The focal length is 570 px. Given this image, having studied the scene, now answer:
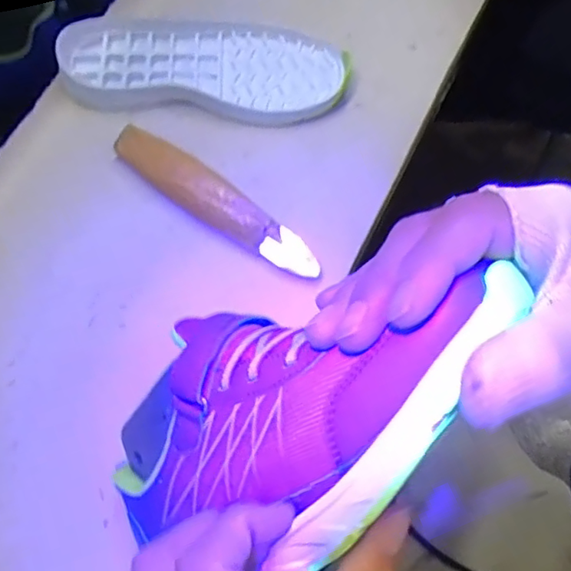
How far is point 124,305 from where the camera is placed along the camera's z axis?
1.228 ft

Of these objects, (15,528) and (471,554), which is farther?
(471,554)

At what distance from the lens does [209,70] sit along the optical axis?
0.421 meters

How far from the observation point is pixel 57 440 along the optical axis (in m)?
0.347

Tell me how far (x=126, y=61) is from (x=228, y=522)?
0.344 m

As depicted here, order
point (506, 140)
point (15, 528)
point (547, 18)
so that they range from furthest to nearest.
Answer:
point (506, 140), point (547, 18), point (15, 528)

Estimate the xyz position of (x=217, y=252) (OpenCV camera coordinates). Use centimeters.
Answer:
(-4.6, -2.2, 38.3)

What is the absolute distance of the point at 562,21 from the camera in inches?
25.88

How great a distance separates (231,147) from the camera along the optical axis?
0.409m

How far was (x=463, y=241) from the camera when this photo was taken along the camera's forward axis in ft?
0.608

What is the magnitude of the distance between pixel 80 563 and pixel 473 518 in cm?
27.3

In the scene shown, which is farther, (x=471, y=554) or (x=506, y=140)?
(x=506, y=140)

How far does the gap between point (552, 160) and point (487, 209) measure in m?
1.164

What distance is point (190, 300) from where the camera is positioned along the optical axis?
0.377 meters

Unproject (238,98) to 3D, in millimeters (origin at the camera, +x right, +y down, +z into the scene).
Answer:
(-35, -137, 416)

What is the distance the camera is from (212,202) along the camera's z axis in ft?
1.243

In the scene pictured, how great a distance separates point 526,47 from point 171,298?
1.906 feet

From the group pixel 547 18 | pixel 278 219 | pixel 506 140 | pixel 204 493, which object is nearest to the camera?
pixel 204 493

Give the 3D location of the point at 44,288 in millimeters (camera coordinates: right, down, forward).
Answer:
(-159, 2, 377)

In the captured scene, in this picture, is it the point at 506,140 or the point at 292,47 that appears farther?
the point at 506,140

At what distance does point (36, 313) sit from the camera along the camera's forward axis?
1.218 ft

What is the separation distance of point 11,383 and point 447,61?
15.15 inches

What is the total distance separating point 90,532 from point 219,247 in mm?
188
